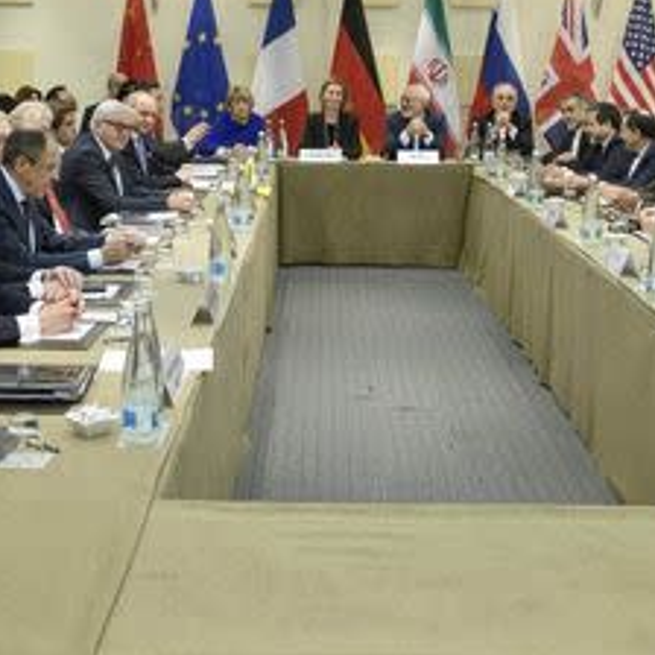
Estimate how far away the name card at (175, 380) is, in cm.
338.4
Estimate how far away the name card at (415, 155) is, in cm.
1108.6
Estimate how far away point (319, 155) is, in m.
11.281
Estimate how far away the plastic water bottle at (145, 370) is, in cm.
303.7
